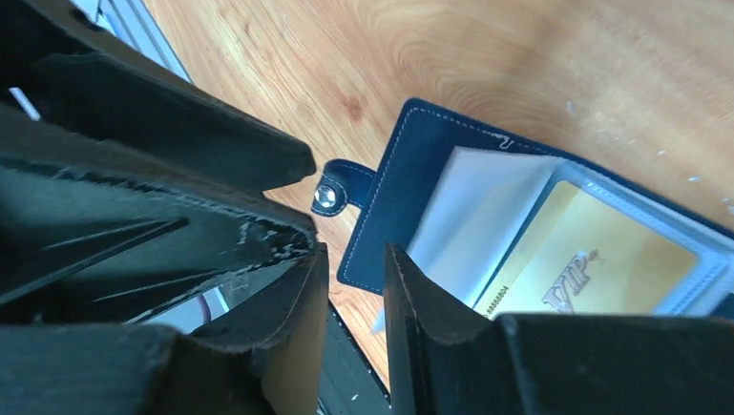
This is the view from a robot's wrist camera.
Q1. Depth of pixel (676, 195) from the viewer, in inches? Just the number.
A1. 6.3

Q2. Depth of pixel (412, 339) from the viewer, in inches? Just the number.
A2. 2.7

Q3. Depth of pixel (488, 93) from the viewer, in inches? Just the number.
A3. 8.0

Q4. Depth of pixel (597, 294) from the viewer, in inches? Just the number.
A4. 7.1

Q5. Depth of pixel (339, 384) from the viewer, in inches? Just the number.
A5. 11.9

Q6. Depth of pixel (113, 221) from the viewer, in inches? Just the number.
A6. 3.7

